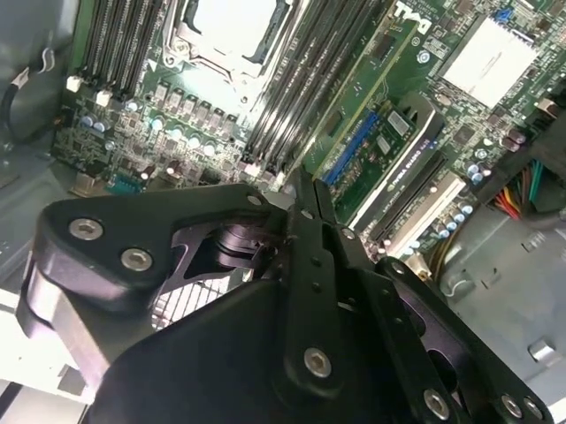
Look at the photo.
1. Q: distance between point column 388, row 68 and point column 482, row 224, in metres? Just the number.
0.146
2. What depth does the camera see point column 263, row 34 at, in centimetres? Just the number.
22.2
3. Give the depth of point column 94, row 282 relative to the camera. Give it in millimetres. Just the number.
68
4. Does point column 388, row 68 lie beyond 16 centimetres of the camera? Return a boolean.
True
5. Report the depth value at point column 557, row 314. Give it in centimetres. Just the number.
20.1
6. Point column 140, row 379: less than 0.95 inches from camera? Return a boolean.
False
